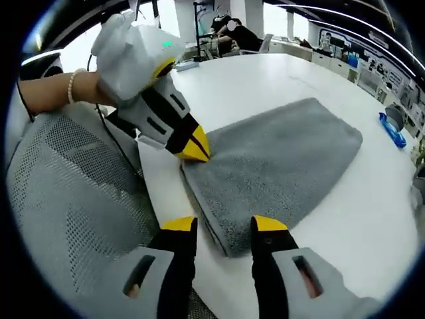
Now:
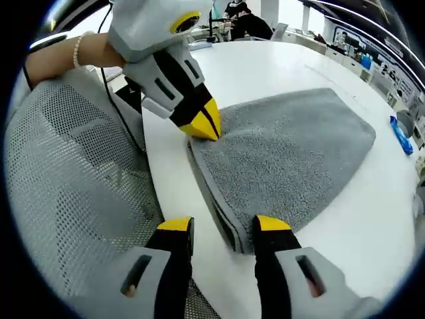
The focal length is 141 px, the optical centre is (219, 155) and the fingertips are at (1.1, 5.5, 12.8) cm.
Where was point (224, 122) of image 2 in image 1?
[210, 146]
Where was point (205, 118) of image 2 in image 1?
[195, 144]
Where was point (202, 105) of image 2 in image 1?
[190, 133]
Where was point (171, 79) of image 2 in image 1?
[160, 115]
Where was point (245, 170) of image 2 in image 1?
[229, 187]
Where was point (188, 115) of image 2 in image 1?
[180, 145]
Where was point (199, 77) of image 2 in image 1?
[185, 108]
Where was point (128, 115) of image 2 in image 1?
[123, 141]
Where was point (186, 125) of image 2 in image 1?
[179, 153]
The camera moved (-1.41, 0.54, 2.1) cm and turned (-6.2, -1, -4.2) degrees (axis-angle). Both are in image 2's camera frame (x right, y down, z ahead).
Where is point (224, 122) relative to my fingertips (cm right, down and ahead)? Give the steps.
Match in image 1: (210, 146)
Lens distortion: small
Corrected for the turn = (210, 146) rotated by (6.2, 1, 4.2) degrees = (214, 130)
Parallax in x = 214 − 224 = -10 px
Pixels from centre = 214 − 219 = -5 px
Depth = (focal length × move right − pixels from centre × move ahead) ÷ parallax = (141 × (-1.41) − (-5) × 2.1) ÷ (-10) = (-198.81 − (-10.5)) ÷ (-10) = -188.31 ÷ (-10) = 18.8 cm
Right of the camera = (x − centre x) × depth ÷ focal length = (224 − 219) × 18.8 ÷ 141 = 0.7 cm
Down from the camera = (y − centre y) × depth ÷ focal length = (122 − 155) × 18.8 ÷ 141 = -4.4 cm
Offset = (right, down, depth) − fingertips = (0.7, -4.4, 18.8) − (1.1, 5.5, 12.8) = (-0.4, -9.9, 6.0) cm
If I closed now, would that point be between the fingertips? no
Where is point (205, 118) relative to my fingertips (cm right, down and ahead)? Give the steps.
Match in image 1: (195, 144)
Lens distortion: small
Corrected for the turn = (195, 144) rotated by (6.2, 1, 4.2) degrees = (199, 127)
Parallax in y = 127 − 118 = 9 px, too small to triangulate
Estimated depth ≈ 15.2 cm
Right of the camera = (x − centre x) × depth ÷ focal length = (205 − 219) × 15.2 ÷ 141 = -1.5 cm
Down from the camera = (y − centre y) × depth ÷ focal length = (118 − 155) × 15.2 ÷ 141 = -4.0 cm
Offset = (right, down, depth) − fingertips = (-1.5, -4.0, 15.2) − (1.1, 5.5, 12.8) = (-2.6, -9.5, 2.4) cm
If I closed now, would that point be between the fingertips? no
